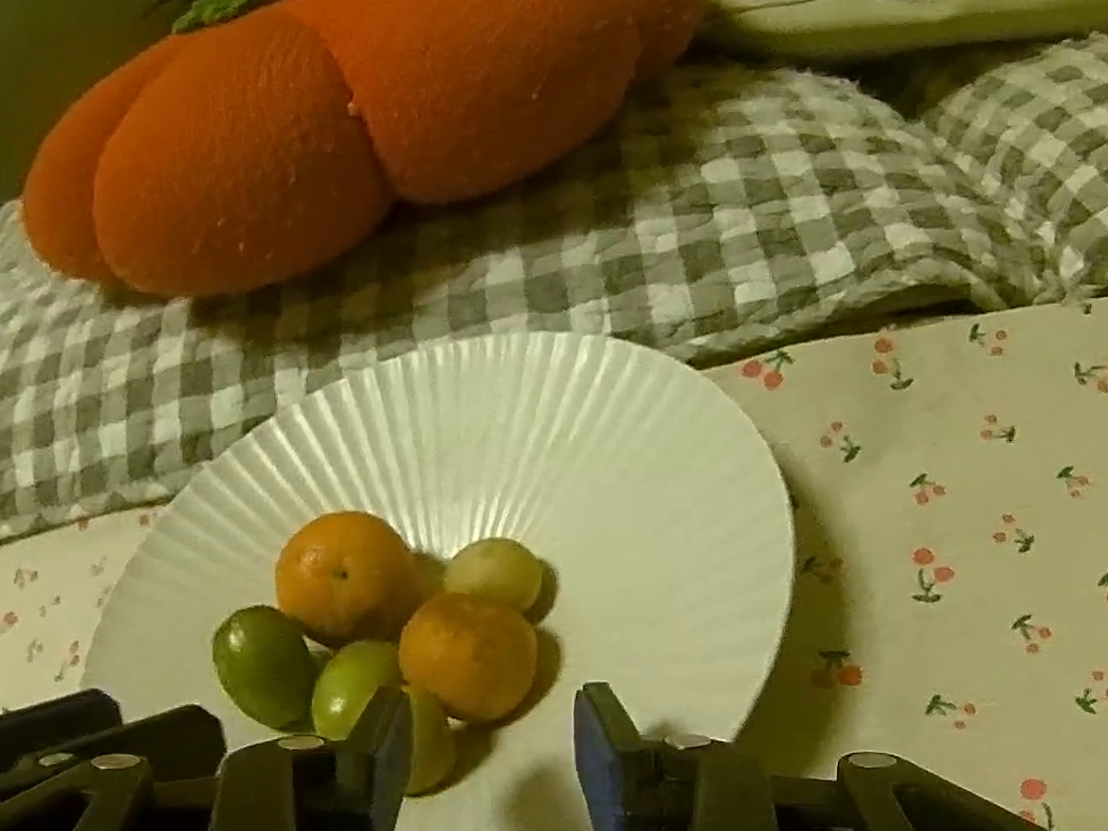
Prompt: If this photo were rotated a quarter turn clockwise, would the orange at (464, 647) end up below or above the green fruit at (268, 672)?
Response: Below

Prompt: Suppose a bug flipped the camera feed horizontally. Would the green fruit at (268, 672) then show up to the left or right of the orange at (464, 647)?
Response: Right

